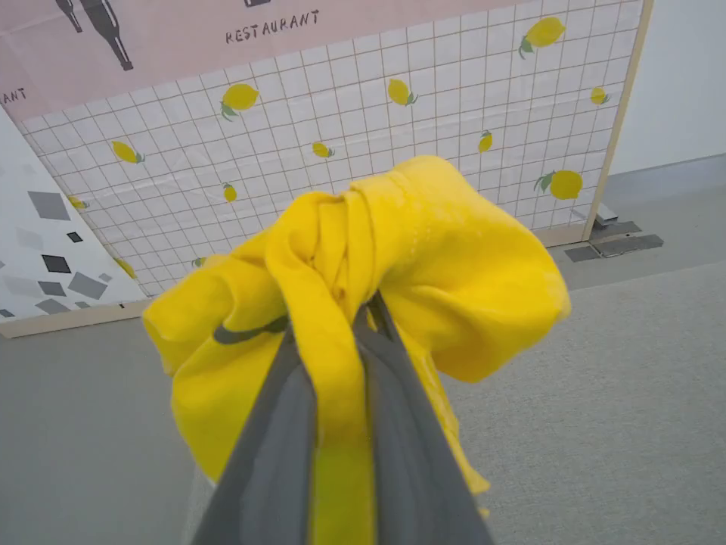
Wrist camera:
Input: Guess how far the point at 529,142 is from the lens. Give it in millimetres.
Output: ~828 millimetres
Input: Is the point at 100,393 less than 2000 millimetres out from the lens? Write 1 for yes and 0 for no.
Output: 1
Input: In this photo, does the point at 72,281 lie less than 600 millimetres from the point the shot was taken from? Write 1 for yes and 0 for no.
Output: 0
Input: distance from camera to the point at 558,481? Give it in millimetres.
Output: ~341 millimetres
